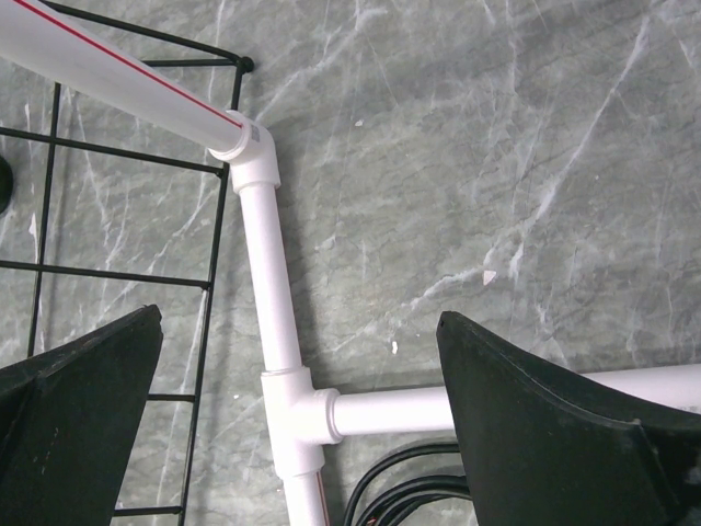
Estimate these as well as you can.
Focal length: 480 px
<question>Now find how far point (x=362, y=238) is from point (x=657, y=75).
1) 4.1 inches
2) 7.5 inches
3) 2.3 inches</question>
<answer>2</answer>
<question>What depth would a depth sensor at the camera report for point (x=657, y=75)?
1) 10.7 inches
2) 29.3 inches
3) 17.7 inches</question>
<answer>1</answer>
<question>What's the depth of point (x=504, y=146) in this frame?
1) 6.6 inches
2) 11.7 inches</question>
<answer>2</answer>
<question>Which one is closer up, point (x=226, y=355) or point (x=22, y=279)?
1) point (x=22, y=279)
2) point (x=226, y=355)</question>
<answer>2</answer>
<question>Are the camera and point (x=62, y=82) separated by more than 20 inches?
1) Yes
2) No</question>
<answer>2</answer>
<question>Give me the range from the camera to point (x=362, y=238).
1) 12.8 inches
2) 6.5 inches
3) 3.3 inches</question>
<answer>1</answer>
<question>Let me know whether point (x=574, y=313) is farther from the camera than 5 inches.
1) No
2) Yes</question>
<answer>2</answer>
